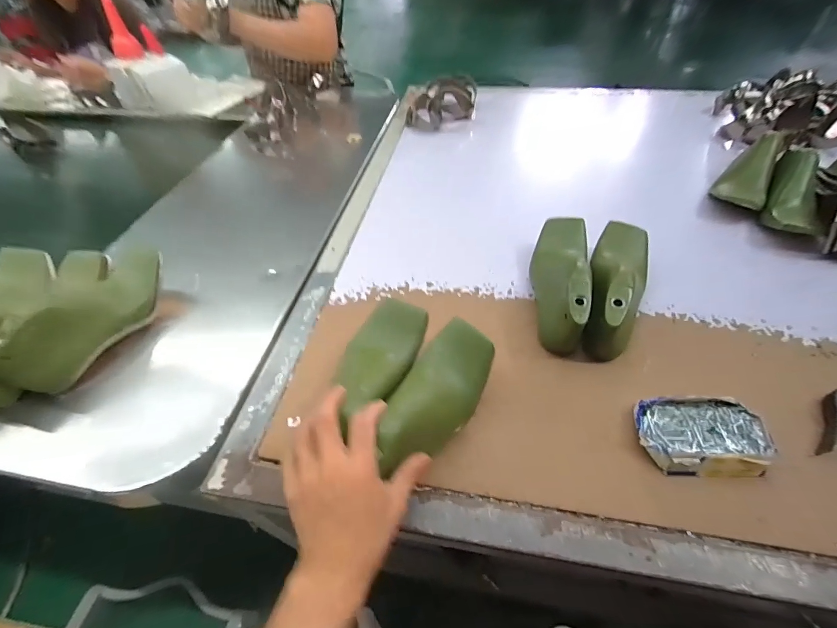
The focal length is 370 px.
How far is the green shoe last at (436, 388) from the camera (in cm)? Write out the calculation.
Edge pixels: (481, 332), (381, 475)
True span ≈ 18.4 cm
Span in the image = √((481 - 381)² + (475 - 332)²) = 174 px
Distance from the camera = focal length × true span / span in the image = 370 × 18.4 / 174 = 39.1 cm
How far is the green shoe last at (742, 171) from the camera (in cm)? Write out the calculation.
Edge pixels: (769, 131), (744, 208)
True span ≈ 15.1 cm
Span in the image = √((769 - 744)² + (208 - 131)²) = 81 px
Distance from the camera = focal length × true span / span in the image = 370 × 15.1 / 81 = 69.0 cm
